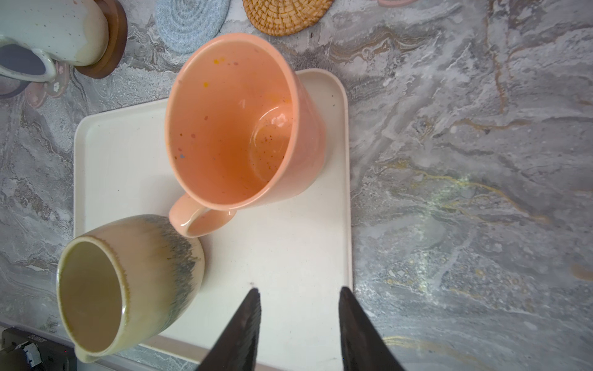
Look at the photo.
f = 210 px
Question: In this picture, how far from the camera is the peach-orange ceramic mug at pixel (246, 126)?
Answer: ~7.6 in

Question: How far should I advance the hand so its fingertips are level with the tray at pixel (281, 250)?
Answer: ~3.6 in

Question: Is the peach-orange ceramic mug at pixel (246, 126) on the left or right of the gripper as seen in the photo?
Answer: left

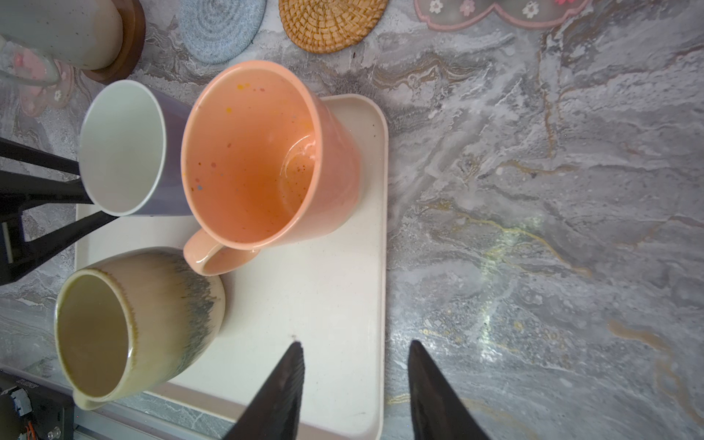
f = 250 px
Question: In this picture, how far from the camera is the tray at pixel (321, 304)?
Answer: ~8.4 in

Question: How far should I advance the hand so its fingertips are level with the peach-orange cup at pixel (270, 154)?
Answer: ~5.4 in

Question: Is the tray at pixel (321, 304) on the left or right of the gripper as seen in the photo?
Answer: left

